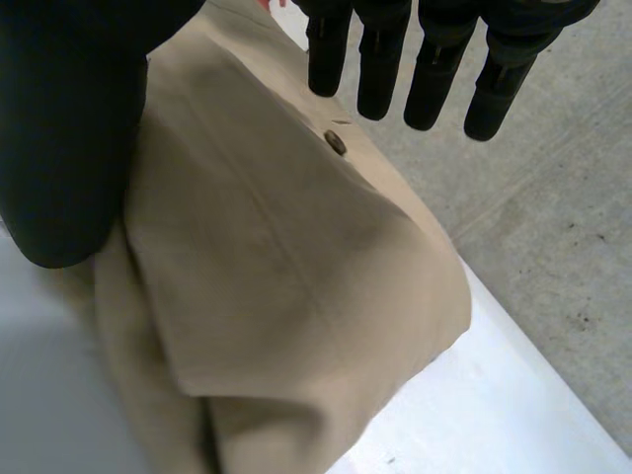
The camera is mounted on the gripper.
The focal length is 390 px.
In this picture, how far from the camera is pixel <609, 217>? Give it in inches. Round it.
21 inches from the camera.

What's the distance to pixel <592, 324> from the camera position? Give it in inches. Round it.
About 21 inches.

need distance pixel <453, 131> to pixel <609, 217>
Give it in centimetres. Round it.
approx 28 centimetres

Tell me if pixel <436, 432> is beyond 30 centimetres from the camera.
No.

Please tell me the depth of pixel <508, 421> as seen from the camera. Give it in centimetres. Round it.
Its depth is about 26 centimetres.

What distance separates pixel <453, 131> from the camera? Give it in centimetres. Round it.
Roughly 69 centimetres.

